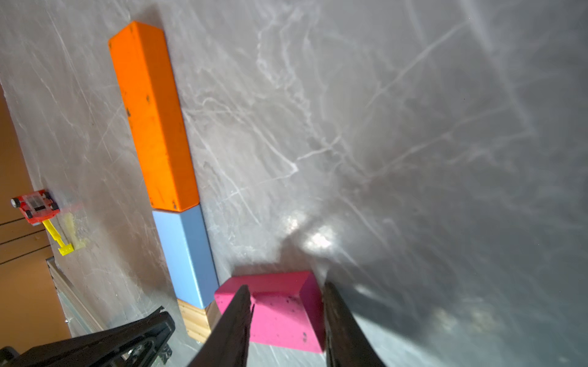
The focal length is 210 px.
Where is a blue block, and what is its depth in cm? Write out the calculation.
Location: (180, 227)
Endpoints: (177, 212), (201, 308)
Size in pixels = sqrt((201 - 177)^2 + (308 - 212)^2) = 99 px
Physical size: about 6.0 cm
Depth = focal length * physical size / size in pixels = 210 * 6.0 / 99 = 12.7 cm
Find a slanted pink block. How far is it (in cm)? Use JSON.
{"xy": [286, 298], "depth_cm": 9.1}
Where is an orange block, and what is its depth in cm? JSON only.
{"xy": [139, 55], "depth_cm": 9.8}
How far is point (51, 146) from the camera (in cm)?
23.4
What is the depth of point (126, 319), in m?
0.259
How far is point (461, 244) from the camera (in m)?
0.066
